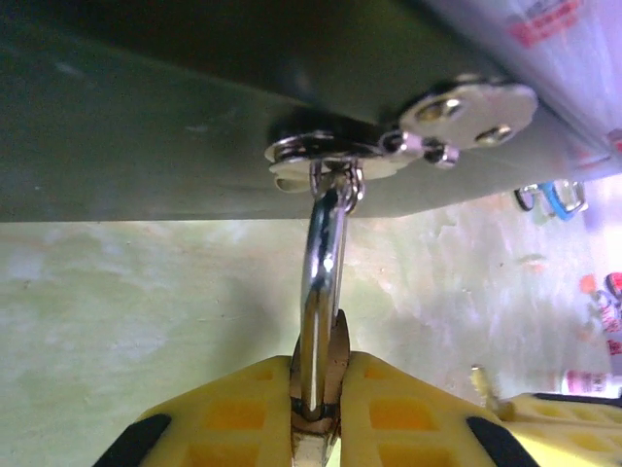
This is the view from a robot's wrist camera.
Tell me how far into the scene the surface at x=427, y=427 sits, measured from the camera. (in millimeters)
around 64 mm
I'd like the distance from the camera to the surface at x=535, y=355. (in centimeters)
around 28.5 cm
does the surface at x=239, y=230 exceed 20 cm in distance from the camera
no
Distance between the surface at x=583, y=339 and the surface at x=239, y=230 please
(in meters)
around 0.441 m
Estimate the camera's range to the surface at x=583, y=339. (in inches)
around 15.9 in
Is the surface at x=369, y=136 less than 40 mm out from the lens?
no
